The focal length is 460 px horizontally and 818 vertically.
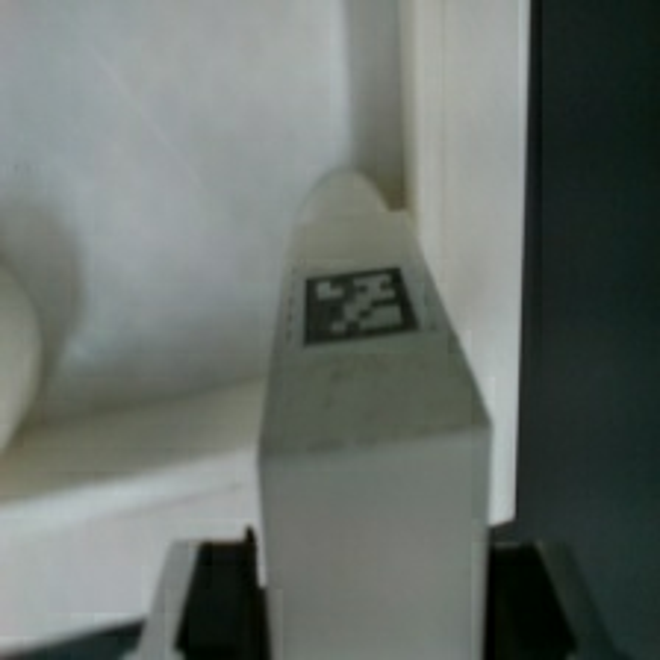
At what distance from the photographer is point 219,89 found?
0.448 feet

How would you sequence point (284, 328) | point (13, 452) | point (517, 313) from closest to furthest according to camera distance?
point (284, 328) → point (517, 313) → point (13, 452)

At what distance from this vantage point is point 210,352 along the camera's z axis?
154 millimetres

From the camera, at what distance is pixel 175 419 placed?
0.487 feet

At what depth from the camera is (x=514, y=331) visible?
128 mm

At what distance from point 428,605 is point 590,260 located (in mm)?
122

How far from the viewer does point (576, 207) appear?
151mm

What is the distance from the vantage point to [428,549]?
60 mm

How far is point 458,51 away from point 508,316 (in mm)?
42

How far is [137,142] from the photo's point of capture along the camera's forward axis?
0.456 feet

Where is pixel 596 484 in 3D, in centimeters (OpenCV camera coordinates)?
(9.7, 3.3, 17.3)

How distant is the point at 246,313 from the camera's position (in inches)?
5.96

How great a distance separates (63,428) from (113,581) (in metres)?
0.039

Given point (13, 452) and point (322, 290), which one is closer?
point (322, 290)

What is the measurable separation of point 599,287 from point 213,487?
0.130 metres

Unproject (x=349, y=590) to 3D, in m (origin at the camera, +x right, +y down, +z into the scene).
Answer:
(0.002, 0.019, 0.061)

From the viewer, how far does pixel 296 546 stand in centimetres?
5.8

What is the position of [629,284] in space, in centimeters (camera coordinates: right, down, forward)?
(9.9, -0.8, 15.7)

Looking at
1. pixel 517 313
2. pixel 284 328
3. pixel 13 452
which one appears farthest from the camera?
pixel 13 452

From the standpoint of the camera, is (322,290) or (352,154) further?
(352,154)

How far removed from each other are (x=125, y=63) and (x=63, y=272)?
0.043m

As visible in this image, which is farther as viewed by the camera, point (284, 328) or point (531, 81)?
point (531, 81)

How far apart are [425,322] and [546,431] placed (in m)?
0.113
